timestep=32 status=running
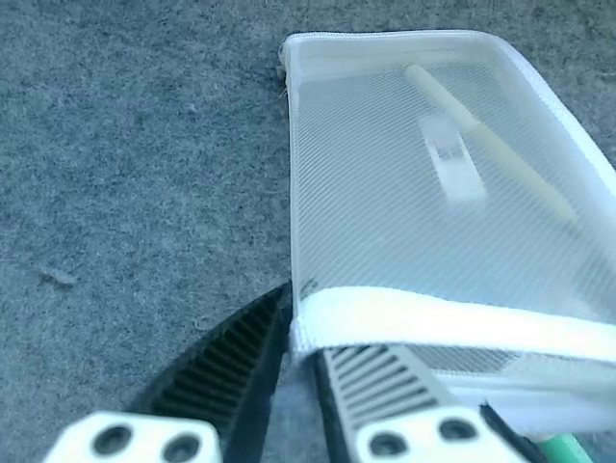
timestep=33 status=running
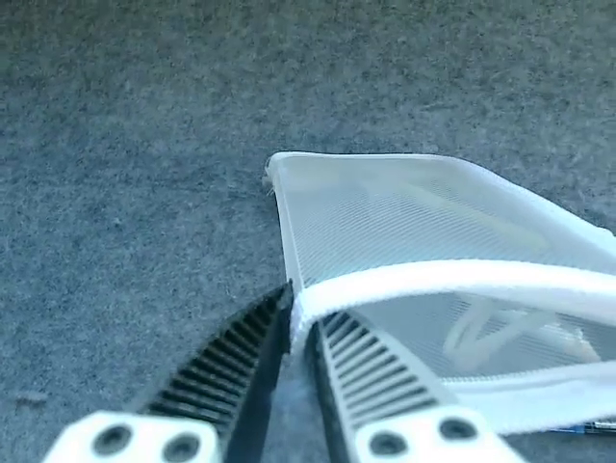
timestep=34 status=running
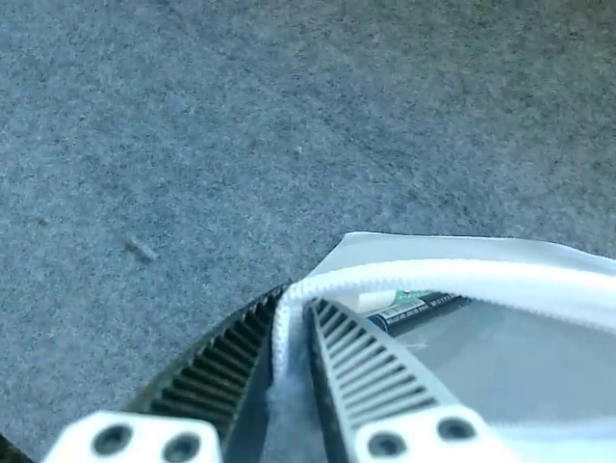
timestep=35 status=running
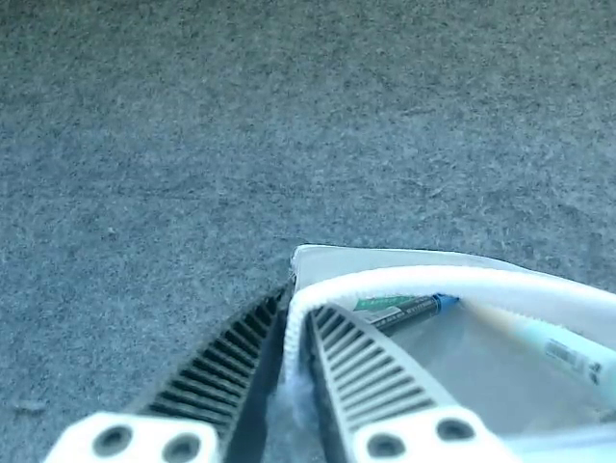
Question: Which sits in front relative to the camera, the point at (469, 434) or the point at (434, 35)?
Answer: point at (469, 434)

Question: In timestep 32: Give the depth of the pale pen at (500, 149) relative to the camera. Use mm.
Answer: 231

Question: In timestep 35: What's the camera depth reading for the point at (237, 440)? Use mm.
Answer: 80

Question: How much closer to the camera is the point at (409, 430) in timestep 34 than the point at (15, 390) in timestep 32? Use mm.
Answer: 193

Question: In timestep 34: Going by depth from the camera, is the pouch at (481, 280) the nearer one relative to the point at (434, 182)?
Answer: yes

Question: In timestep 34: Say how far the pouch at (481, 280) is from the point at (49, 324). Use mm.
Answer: 300

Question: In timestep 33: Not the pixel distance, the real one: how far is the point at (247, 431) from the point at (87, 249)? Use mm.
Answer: 277

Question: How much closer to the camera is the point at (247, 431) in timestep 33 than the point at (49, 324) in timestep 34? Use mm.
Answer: 212

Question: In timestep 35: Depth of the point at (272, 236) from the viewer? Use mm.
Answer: 315

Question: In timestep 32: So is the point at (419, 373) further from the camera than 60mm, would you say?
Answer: yes

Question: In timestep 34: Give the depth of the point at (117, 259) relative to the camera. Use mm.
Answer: 309

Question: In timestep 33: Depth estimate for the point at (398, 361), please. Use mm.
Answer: 95

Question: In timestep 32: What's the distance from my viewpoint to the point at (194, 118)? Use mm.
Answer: 270

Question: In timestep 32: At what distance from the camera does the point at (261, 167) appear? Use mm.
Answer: 262

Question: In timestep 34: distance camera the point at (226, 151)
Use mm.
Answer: 326

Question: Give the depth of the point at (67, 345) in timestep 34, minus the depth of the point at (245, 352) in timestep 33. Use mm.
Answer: 192

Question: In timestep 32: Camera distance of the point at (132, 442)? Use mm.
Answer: 71

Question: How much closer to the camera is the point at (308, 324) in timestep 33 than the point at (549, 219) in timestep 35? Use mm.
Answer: 179

